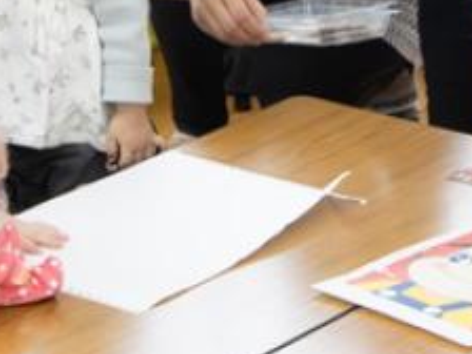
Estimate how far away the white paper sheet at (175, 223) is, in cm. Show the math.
Edges: (71, 296), (318, 187)
Actual size ≈ 27.7 cm
Apparent size = √((318 - 71)² + (296 - 187)²) = 270 px
Focal length ≈ 2030 px
Distance from the camera = focal length × actual size / apparent size = 2030 × 27.7 / 270 = 208.3 cm
